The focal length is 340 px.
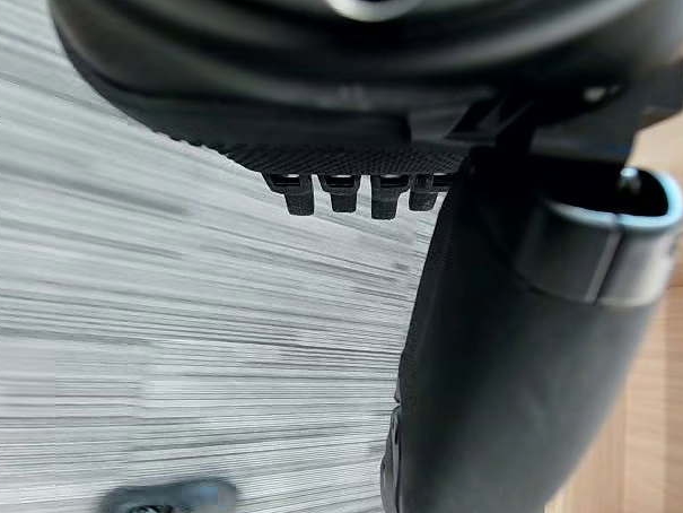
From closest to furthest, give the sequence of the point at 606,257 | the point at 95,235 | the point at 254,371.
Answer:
the point at 606,257
the point at 95,235
the point at 254,371

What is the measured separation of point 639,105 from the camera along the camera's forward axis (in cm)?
4.3

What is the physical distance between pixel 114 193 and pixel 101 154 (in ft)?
0.19

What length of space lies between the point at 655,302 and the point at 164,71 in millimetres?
73

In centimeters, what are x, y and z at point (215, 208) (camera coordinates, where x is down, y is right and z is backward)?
(-8.0, -20.9, -57.8)

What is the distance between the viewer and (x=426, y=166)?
0.229ft

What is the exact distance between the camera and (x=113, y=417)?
48.3 cm

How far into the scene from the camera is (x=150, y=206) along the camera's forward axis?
533 mm

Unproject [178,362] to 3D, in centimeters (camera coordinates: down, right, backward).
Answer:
(16.3, -24.9, -53.0)

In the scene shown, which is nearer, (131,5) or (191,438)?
(131,5)

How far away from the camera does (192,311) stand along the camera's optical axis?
546mm

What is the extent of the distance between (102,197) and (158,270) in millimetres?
125

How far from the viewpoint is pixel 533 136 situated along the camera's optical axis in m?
0.04

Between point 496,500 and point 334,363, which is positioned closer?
point 496,500

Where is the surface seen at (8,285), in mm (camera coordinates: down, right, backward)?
(37, -420, -445)

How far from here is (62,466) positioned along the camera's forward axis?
17.71 inches

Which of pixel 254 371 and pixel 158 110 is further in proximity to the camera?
pixel 254 371

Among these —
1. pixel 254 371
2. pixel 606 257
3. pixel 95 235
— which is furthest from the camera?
pixel 254 371

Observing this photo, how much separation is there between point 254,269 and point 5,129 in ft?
1.21

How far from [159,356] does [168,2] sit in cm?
56.8

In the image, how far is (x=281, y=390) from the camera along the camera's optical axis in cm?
60.6

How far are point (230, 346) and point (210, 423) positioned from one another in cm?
12.1

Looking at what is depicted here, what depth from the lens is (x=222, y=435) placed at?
1.804ft
